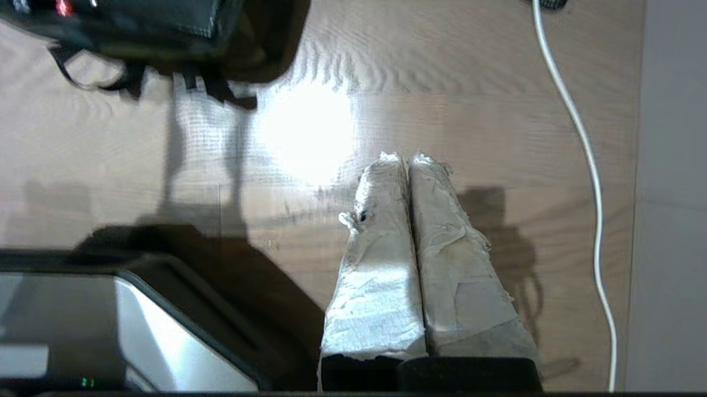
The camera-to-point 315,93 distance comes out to 22 inches.
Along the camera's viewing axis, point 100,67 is 23 inches out.
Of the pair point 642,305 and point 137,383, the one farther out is point 642,305.
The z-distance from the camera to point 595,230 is 22 inches.
